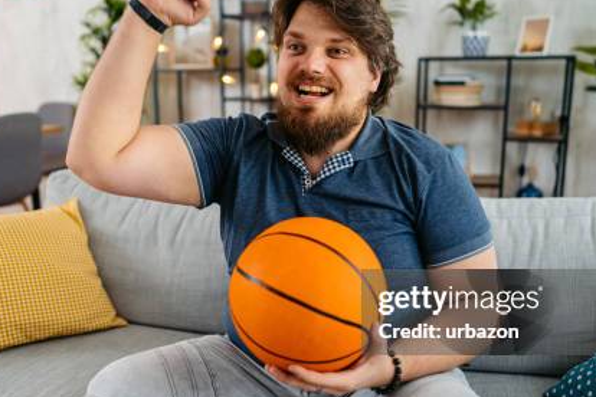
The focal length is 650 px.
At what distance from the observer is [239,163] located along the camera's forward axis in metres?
1.30

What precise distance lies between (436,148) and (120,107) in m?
0.61

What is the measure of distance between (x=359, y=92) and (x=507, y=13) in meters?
3.05

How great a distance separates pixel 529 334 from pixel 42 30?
470 cm

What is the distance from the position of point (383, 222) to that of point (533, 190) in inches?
119

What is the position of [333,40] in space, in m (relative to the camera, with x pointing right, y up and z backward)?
(0.07, 0.30, -1.27)

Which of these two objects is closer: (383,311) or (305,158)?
(383,311)

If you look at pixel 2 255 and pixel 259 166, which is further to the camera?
pixel 2 255

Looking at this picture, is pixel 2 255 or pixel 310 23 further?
pixel 2 255

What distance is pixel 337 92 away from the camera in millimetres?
1259

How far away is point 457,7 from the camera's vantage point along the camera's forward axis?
380 centimetres

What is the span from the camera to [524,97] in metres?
4.02

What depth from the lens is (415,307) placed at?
1242mm

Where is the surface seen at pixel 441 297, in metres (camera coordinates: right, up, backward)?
(0.27, -0.19, -1.24)

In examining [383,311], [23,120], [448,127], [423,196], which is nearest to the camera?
[383,311]

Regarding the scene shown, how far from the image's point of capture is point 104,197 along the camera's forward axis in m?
1.92

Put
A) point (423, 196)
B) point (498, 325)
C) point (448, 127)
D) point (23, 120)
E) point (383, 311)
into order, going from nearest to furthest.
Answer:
point (383, 311) < point (423, 196) < point (498, 325) < point (23, 120) < point (448, 127)

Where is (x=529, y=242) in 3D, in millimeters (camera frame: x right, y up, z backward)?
(557, -106, -1581)

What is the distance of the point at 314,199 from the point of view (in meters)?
1.24

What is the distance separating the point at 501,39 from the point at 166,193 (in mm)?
3287

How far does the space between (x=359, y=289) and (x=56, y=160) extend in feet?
12.5

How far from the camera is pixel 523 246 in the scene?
1.58 metres

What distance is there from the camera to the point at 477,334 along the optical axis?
1262 mm
